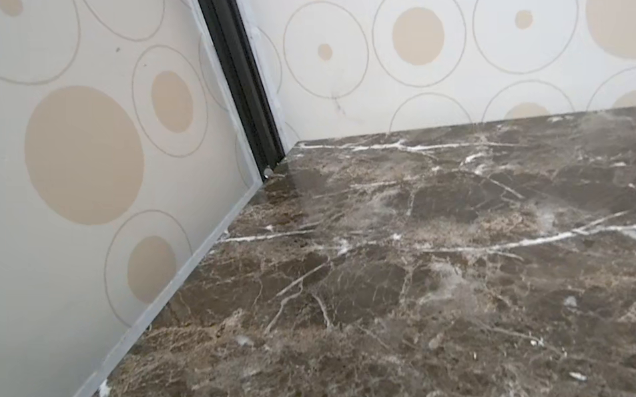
Quick one: depth of the spot at pixel x=388, y=278? A rough figure will do. Reply in plain English.
The camera is separated from the spot at pixel x=388, y=278 by 315mm.
Please determine how far apart the spot at pixel x=201, y=165 and the spot at pixel x=64, y=103 are. A rough figure will do. Reply in plain English.
The 3D distance between the spot at pixel x=201, y=165 and the spot at pixel x=64, y=103 comes to 157mm.
How far off is the spot at pixel x=278, y=173 from whoever took this picture? A rough figure will do. Reply in plain English.
The camera is separated from the spot at pixel x=278, y=173 by 512mm.
Who's closer to the camera, the spot at pixel x=201, y=165 or the spot at pixel x=109, y=324? Reply in plain English.
In the depth comparison of the spot at pixel x=201, y=165 and the spot at pixel x=109, y=324, the closer one is the spot at pixel x=109, y=324.
Let me know the depth of the spot at pixel x=281, y=339. A rough figure will do. Reply in plain English.
The estimated depth of the spot at pixel x=281, y=339 from the camera is 297mm.
camera distance: the spot at pixel x=184, y=353 less than the spot at pixel x=64, y=103?
yep
Straight-line distance, the spot at pixel x=278, y=173 to the spot at pixel x=109, y=324? A rough figure will do. Reply in plain English.
Going straight from the spot at pixel x=278, y=173 to the spot at pixel x=109, y=324 covers 209mm.
